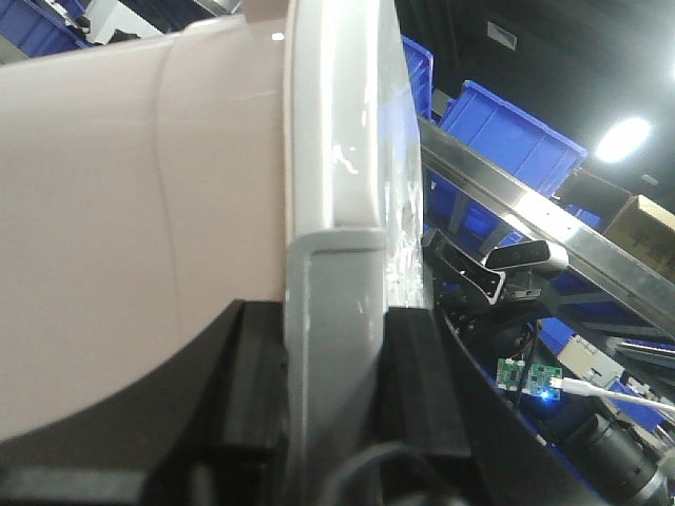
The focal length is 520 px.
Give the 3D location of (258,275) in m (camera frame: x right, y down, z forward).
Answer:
(-0.016, 0.011, 0.124)

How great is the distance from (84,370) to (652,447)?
1.491 ft

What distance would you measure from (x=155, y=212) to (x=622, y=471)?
0.43 m

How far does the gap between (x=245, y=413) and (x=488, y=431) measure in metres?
0.04

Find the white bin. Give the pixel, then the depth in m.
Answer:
(107, 233), 0.146 m

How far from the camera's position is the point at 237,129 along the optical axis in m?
0.13

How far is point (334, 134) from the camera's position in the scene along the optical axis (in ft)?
0.35

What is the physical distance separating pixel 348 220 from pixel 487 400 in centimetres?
3.9

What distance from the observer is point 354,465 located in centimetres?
9.5

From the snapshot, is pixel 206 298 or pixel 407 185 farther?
pixel 407 185

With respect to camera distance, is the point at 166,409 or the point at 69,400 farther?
the point at 69,400

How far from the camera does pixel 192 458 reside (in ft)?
0.23

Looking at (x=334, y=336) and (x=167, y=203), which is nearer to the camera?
(x=334, y=336)

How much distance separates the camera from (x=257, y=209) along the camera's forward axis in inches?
4.87

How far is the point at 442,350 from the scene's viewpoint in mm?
92

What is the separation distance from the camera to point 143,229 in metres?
0.14

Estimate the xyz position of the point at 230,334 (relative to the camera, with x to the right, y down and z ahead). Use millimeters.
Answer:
(-17, 19, 93)

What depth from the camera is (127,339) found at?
0.482 ft
